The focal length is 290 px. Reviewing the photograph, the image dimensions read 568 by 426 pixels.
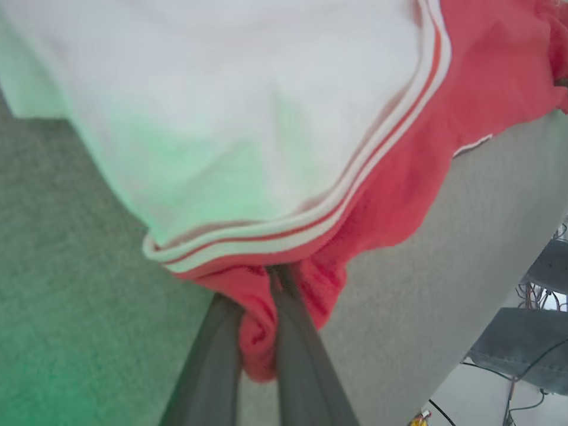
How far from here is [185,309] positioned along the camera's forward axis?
0.09 metres

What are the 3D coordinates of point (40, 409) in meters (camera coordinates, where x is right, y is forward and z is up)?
(-0.067, 0.074, -0.055)

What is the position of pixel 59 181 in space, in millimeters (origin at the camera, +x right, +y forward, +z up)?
(-61, 73, 9)

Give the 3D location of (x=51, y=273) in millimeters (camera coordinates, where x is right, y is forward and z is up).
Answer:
(-63, 73, -17)

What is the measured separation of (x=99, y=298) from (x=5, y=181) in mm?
40

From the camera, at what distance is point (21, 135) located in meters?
0.07

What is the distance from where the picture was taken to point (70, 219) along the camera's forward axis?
0.245ft

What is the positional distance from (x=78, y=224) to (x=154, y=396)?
0.06 metres

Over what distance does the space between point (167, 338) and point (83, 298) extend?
0.093 ft

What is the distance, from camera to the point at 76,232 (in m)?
0.07

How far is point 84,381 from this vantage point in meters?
0.08

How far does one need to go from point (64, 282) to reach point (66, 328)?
1.3cm

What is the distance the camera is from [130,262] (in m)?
0.08

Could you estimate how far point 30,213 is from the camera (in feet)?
0.23

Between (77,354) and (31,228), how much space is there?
0.04 m

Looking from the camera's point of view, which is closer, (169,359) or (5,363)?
(5,363)

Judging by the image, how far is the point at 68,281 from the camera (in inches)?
2.96

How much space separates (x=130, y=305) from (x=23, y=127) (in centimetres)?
5.7

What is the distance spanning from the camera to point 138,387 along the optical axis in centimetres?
8.7
